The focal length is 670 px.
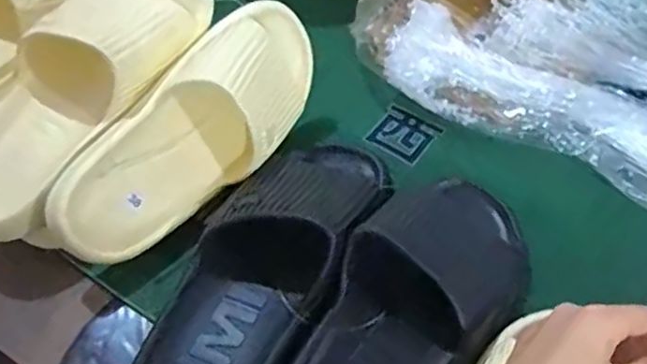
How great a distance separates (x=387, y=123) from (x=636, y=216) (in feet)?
0.82

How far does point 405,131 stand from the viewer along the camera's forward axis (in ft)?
2.02

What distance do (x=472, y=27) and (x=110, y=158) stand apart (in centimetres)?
38.4

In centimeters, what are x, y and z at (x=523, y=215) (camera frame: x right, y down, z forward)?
(20.4, 3.4, 66.3)

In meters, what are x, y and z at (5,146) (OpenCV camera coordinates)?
(-0.233, -0.025, 0.524)

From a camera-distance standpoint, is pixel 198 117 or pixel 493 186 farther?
pixel 493 186

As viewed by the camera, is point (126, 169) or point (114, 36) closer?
point (126, 169)

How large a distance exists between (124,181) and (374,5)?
0.28m

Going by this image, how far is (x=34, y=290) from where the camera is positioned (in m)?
0.51

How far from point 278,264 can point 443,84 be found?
242mm

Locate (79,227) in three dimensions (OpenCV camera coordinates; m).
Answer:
(-0.163, 0.032, 0.472)

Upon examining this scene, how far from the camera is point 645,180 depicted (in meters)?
0.54

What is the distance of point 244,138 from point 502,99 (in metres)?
0.23

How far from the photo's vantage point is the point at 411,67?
604 millimetres

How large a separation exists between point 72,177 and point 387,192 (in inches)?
8.97

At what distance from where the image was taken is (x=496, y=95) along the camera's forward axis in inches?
23.68

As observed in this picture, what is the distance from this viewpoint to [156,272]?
51.4 cm

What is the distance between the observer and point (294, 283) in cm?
46.9

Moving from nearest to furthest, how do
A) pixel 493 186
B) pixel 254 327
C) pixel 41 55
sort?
pixel 254 327 < pixel 41 55 < pixel 493 186

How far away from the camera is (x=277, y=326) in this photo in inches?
18.21

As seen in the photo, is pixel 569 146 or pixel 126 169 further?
pixel 569 146

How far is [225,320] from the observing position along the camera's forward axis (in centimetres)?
46.7

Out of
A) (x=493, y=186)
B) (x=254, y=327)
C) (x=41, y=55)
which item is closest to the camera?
(x=254, y=327)
